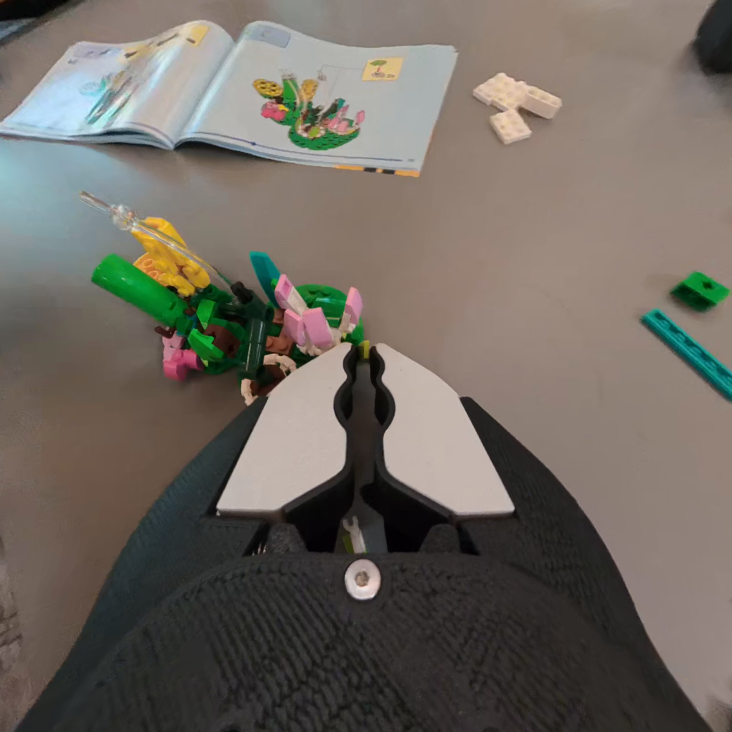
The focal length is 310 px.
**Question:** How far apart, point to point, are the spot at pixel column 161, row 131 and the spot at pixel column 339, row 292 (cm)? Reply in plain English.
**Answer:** roughly 20.7 cm

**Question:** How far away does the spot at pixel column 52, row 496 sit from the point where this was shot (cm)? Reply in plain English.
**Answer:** The depth is 15.8 cm.

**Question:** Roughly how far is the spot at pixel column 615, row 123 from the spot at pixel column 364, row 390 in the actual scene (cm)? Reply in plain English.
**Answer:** My estimate is 22.5 cm.

